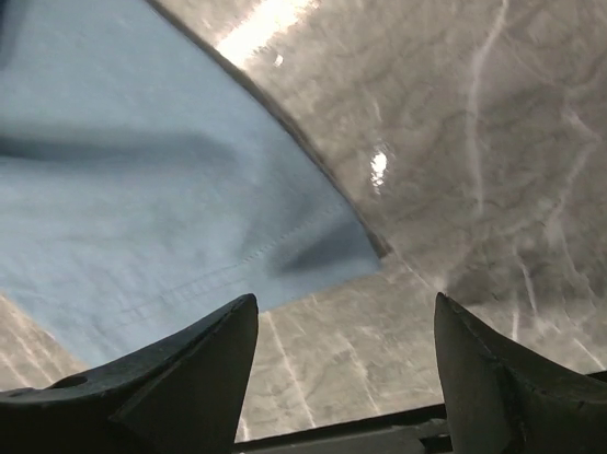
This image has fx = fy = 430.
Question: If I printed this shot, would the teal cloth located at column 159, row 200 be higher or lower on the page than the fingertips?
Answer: higher

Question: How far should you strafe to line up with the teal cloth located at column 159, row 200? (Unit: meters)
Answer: left by 0.071 meters

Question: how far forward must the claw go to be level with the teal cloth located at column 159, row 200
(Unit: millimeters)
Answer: ~38 millimeters

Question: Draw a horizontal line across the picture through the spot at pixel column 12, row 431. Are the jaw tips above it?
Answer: yes

